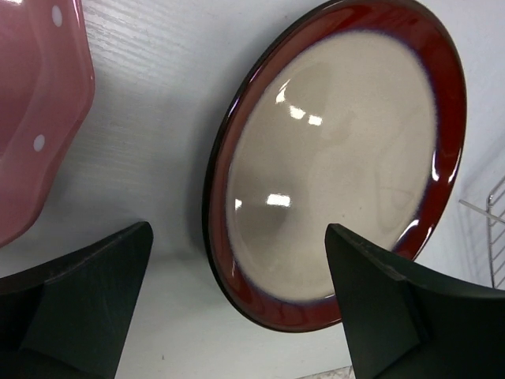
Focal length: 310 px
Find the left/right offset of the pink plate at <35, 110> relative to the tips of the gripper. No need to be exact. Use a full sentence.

The left/right gap between the gripper fingers and the pink plate at <35, 110> measures 7 centimetres to the left.

